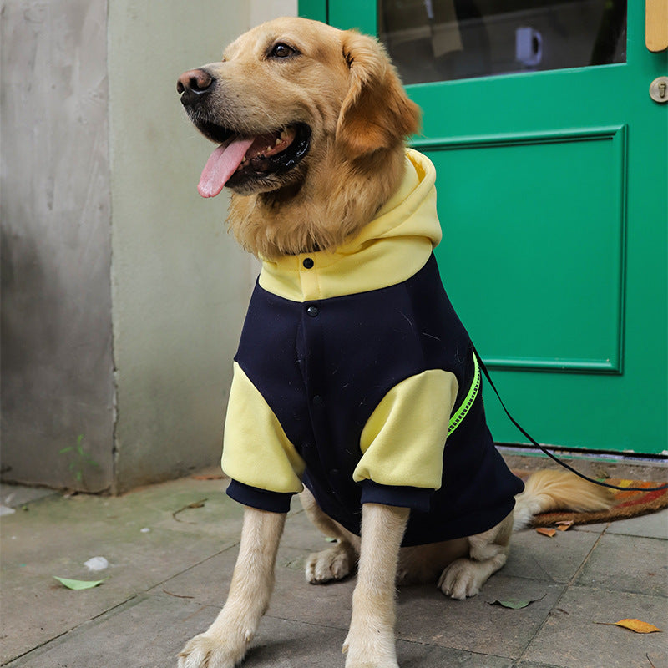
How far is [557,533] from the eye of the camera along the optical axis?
2.72 metres

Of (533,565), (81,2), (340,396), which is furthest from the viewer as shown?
(81,2)

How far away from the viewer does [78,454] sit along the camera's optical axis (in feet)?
10.8

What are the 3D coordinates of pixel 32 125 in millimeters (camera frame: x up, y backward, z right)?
(899, -3270, -1299)

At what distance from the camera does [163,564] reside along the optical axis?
8.27 ft

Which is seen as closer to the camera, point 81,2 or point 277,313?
point 277,313

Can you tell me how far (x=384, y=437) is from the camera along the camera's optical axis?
1.76 m

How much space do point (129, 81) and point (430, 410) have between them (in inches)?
85.4

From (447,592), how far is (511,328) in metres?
1.50

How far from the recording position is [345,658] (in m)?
1.85

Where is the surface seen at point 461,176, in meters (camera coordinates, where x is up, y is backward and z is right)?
(0.71, -3.42, 0.57)

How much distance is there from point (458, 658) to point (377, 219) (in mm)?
1083

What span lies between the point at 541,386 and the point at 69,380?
206cm

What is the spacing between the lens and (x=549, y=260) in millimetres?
3303

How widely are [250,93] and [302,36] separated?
0.73 ft

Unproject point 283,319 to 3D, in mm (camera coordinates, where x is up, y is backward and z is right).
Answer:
(35, -1825, -122)

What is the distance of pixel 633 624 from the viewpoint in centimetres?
196

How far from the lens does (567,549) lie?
8.41 feet

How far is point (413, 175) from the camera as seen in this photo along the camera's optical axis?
6.44 feet

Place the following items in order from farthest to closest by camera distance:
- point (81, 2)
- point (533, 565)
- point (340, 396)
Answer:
point (81, 2) → point (533, 565) → point (340, 396)

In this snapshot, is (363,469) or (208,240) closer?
(363,469)

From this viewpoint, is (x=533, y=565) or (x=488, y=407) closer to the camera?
(x=533, y=565)

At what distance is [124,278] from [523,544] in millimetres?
1916
